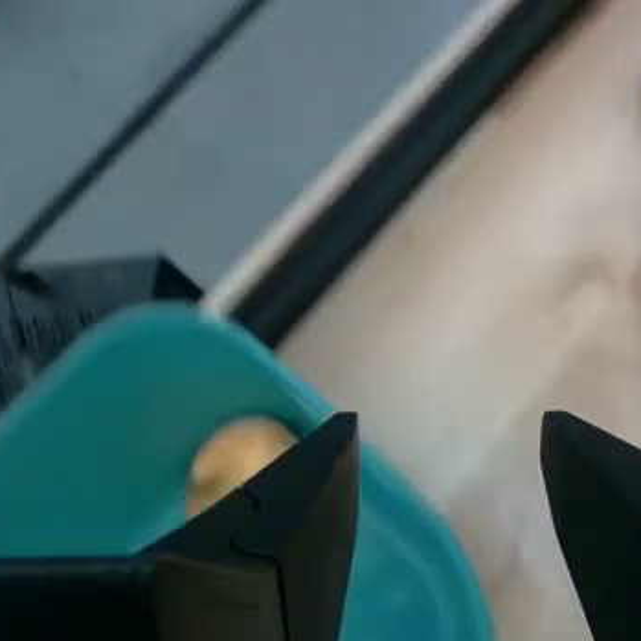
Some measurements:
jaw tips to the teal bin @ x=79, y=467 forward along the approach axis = 7 cm
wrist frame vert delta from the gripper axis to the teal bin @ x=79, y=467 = down by 5 cm
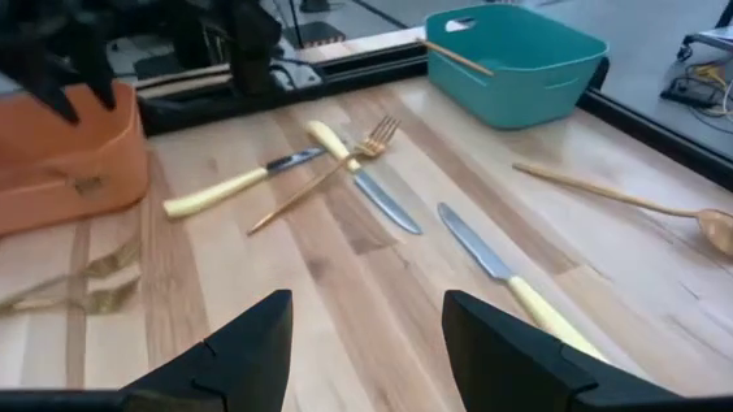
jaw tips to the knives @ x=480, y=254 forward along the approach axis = 24 cm
